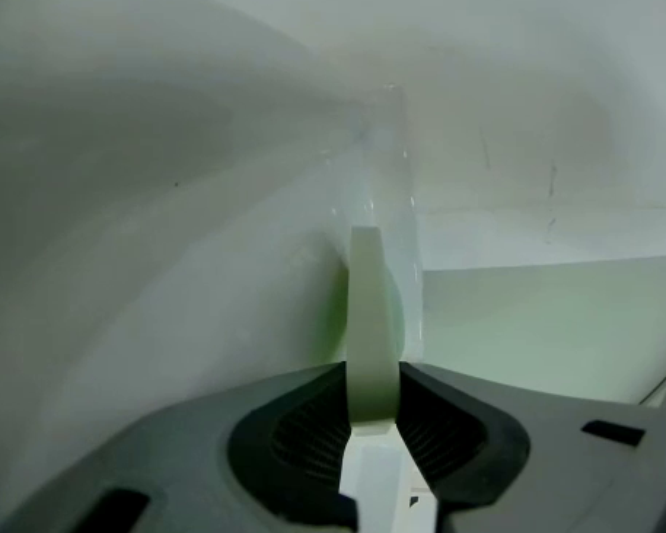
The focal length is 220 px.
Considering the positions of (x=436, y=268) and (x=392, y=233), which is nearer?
(x=392, y=233)

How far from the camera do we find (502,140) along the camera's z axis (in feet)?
0.615

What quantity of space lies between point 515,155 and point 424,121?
0.120 metres

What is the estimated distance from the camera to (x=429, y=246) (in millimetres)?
291

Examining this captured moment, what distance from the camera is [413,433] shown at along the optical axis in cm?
7.9

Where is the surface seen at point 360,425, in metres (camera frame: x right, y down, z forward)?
(0.010, 0.075, 0.090)

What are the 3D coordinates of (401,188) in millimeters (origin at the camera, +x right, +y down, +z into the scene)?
(81, -95, 247)

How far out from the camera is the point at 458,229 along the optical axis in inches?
10.37

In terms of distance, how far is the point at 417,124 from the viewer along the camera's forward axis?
215 mm

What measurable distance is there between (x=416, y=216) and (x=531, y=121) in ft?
0.628

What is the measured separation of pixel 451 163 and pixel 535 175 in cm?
11.5

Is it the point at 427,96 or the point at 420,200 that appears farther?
the point at 420,200

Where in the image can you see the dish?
(373, 309)

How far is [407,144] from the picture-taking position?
22.7 cm

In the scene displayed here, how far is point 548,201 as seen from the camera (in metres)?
0.198

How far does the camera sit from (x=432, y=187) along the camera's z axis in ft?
0.811

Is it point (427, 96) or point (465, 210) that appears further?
point (465, 210)

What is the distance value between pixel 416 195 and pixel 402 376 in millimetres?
234
